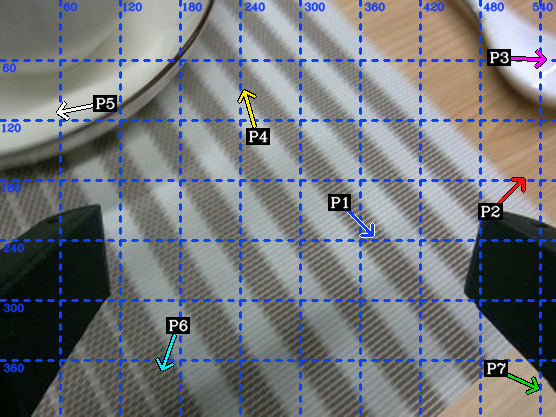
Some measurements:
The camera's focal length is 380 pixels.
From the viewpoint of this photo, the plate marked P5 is 15.1 centimetres away.
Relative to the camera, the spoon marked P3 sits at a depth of 18.1 centimetres.
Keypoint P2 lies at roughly 16.7 centimetres from the camera.
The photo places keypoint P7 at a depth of 13.3 centimetres.
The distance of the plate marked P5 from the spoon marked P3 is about 21.8 centimetres.
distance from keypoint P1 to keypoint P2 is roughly 7.3 centimetres
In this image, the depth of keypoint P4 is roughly 17.1 centimetres.
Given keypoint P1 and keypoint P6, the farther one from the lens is keypoint P1.
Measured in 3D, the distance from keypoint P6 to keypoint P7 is 12.7 centimetres.
